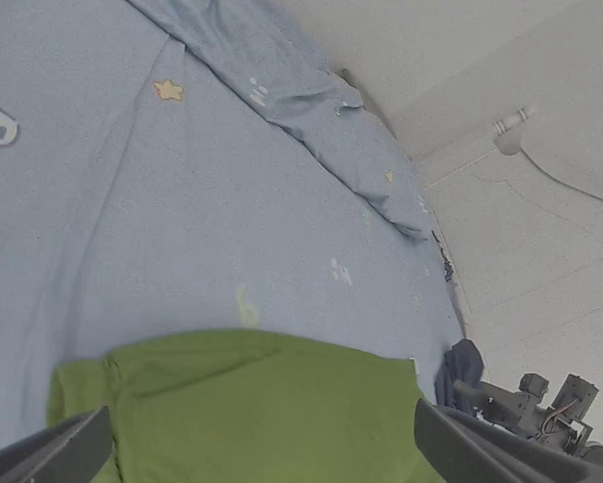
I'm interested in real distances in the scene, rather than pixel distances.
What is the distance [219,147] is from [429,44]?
1544 millimetres

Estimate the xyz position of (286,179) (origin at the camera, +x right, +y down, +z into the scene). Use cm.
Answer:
(-1.9, -8.1, 43.1)

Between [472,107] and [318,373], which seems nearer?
[318,373]

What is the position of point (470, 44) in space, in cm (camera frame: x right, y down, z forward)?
(85.0, -96.1, 142.5)

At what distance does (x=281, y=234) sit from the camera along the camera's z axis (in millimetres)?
363

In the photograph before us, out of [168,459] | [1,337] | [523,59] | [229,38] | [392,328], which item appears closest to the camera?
[1,337]

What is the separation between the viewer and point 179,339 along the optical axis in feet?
0.608

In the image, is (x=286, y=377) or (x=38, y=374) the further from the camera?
(x=286, y=377)

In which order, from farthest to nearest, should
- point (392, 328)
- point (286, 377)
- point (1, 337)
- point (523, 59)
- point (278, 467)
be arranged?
point (523, 59) → point (392, 328) → point (286, 377) → point (278, 467) → point (1, 337)

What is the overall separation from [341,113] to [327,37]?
977mm

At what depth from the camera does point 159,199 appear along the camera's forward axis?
23.8 cm

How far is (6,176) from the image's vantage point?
144 millimetres

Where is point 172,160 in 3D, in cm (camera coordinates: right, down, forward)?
(-10.9, -7.0, 26.9)

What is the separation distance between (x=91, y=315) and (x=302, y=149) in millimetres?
432

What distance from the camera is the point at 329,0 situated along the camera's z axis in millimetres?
1226

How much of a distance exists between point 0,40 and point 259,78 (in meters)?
0.338

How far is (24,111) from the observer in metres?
0.166

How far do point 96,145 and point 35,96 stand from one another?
57mm

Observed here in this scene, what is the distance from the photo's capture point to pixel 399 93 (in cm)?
162.9

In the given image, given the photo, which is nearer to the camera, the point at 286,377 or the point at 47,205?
the point at 47,205

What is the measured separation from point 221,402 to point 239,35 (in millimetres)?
458

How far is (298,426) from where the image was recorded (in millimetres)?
224

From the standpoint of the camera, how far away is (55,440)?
57 mm
